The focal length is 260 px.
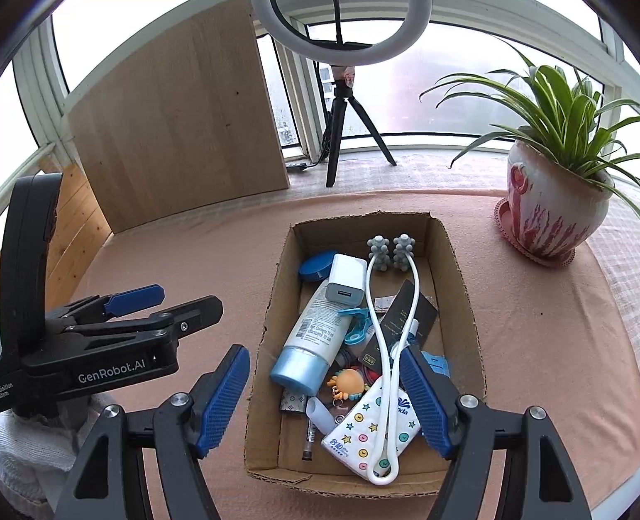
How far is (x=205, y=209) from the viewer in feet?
1.648

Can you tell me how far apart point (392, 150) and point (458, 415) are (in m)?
0.561

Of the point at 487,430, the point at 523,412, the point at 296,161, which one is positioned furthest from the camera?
the point at 296,161

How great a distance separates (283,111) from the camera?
500 mm

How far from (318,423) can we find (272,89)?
1.990ft

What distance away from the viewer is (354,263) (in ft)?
0.834

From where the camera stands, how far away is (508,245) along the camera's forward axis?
0.946 ft

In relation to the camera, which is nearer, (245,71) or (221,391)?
(221,391)

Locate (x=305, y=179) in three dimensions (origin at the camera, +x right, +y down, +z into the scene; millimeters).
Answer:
(-28, -159, 492)

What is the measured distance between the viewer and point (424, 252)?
293mm

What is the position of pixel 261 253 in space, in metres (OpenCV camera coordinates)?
(-0.084, -0.010, 0.365)

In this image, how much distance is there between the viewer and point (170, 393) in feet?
0.787

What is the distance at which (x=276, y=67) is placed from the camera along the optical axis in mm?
436

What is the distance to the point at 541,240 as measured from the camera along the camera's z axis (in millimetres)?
233

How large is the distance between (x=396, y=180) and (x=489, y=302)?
0.279m

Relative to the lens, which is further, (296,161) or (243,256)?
(296,161)

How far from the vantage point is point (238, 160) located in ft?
1.474

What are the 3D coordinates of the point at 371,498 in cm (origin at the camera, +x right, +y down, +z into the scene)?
(3.2, 14.6, 10.4)

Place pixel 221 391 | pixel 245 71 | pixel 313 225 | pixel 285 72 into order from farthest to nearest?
pixel 285 72 > pixel 245 71 > pixel 313 225 > pixel 221 391

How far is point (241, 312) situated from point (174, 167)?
1.218 feet

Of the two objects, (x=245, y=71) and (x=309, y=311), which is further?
(x=245, y=71)

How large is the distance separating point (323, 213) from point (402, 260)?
171 millimetres

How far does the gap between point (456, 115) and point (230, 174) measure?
519 millimetres
